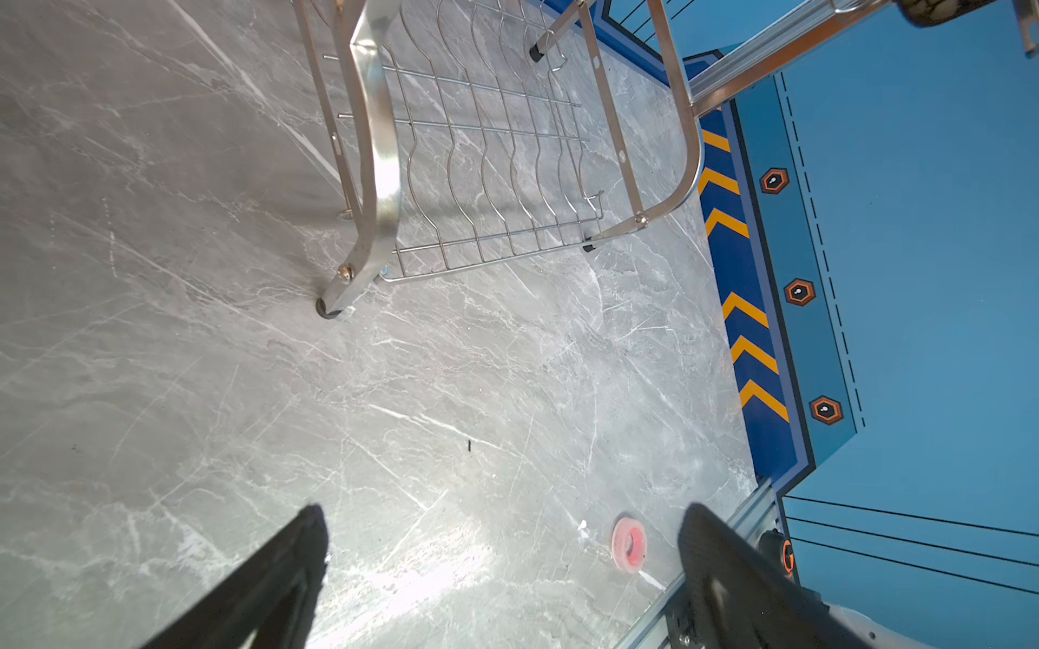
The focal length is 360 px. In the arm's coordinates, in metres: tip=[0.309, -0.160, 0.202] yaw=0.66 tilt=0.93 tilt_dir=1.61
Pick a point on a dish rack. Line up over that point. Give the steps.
Dish rack: pixel (471, 194)
Going straight down, the gripper lands at: (324, 460)
Gap right in the picture ~ 0.105 m
Gap up in the picture ~ 0.221 m
Picture right, in the arm's axes = (cos(yaw), sin(yaw)) = (cos(0.66), sin(0.66)) = (0.790, 0.613)
Picture up, in the arm's axes = (-sin(yaw), cos(yaw)) = (-0.613, 0.790)
Move = gap right * picture right + gap up * picture up = 0.105 * (0.790, 0.613) + 0.221 * (-0.613, 0.790) = (-0.053, 0.239) m
New position = tip + move = (0.309, -0.160) + (-0.053, 0.239) = (0.256, 0.079) m
Distance to move = sqrt((-0.053)**2 + 0.239**2) = 0.245 m
Already lined up (within 0.02 m)? 0.245 >= 0.02, so no
